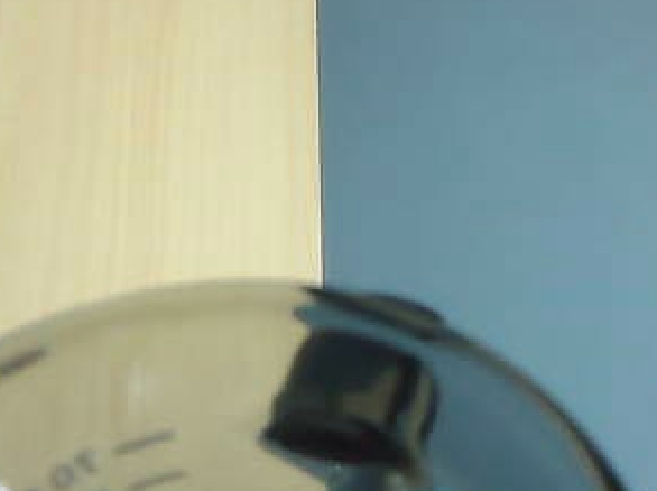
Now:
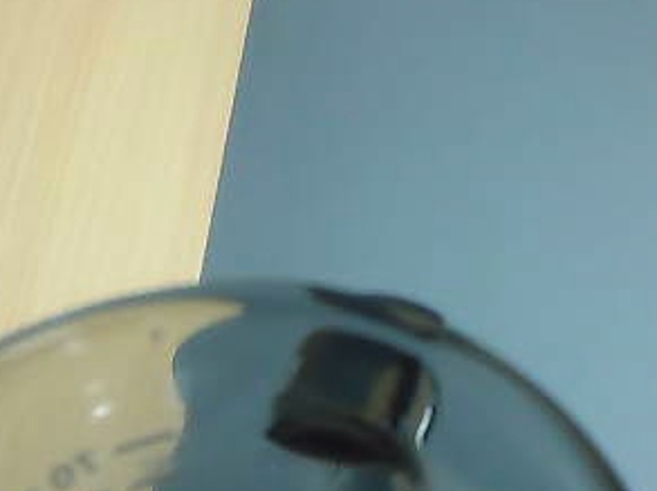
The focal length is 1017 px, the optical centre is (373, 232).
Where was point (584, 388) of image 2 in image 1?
out of view
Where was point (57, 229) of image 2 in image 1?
[168, 241]
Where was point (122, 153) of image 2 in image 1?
[216, 157]
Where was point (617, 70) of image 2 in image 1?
out of view
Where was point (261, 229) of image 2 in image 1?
[384, 209]
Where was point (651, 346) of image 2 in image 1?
out of view
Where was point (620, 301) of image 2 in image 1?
out of view
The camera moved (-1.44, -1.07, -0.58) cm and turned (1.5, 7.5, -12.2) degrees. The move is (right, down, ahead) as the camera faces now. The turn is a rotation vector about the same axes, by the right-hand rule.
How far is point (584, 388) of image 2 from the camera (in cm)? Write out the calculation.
In image 1: out of view, so can't triangulate
Estimated depth ≈ 166.0 cm
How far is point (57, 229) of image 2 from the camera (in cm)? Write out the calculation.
In image 1: (168, 241)
Lens distortion: small
With the camera's turn undone = (168, 241) rotated by (-1.5, -7.5, 12.2) degrees = (26, 209)
Disparity in x = 26 − 57 = -31 px
Pixels from centre = 26 − 373 = -347 px
Depth = (focal length × move right − pixels from centre × move ahead) ÷ disparity = (1017 × (-1.44) − (-347) × (-0.58)) ÷ (-31) = (-1464.48 − 201.26) ÷ (-31) = -1665.74 ÷ (-31) = 53.7 cm
